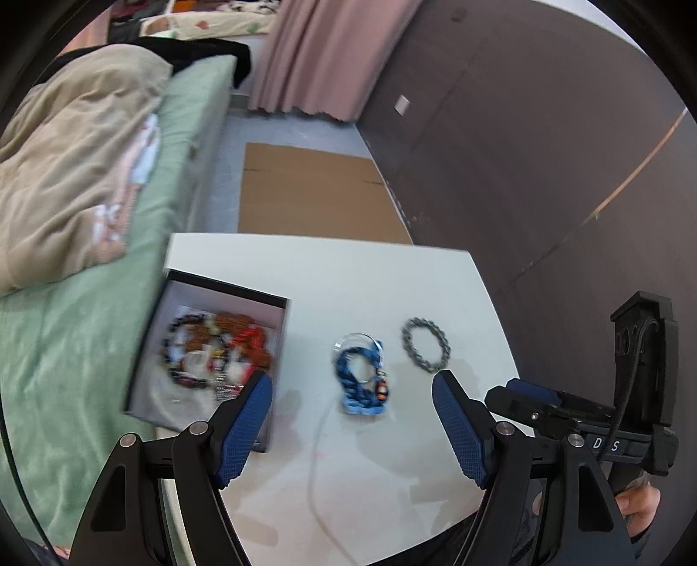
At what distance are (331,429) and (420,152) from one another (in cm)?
111.4

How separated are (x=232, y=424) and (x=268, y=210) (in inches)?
36.93

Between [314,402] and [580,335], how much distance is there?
0.64 metres

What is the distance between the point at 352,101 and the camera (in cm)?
124.1

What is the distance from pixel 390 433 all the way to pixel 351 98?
5.369 feet

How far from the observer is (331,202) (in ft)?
3.37

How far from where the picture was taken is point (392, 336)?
29.0 cm

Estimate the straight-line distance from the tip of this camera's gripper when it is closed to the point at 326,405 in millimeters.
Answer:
116

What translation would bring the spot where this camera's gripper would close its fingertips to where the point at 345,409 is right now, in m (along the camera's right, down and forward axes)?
(-0.004, 0.063, 0.102)

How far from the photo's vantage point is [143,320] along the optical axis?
202 mm

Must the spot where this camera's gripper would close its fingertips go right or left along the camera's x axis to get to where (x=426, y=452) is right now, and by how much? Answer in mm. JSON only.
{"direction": "right", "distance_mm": 77}

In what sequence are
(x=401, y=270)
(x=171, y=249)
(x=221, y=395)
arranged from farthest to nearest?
(x=401, y=270)
(x=171, y=249)
(x=221, y=395)

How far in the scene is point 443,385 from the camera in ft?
0.34

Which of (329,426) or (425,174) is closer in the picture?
(329,426)

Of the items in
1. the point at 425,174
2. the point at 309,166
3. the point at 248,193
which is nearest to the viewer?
the point at 248,193

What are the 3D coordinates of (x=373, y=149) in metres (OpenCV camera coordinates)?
(0.127, -0.849, 1.319)

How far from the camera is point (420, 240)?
103.9cm

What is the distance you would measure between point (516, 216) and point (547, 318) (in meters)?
0.30

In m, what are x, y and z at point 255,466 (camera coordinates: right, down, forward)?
(-0.077, 0.133, 0.179)

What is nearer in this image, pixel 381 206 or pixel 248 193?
pixel 248 193

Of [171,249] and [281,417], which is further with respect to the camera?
[171,249]

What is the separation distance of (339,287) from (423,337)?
113 mm

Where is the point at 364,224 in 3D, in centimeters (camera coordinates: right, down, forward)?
(5.4, -31.0, 102.9)

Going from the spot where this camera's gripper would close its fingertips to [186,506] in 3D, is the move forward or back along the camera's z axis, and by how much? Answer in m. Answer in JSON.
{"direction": "back", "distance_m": 0.089}

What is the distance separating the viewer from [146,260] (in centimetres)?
22.9

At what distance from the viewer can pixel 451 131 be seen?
0.81m

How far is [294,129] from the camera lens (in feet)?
4.04
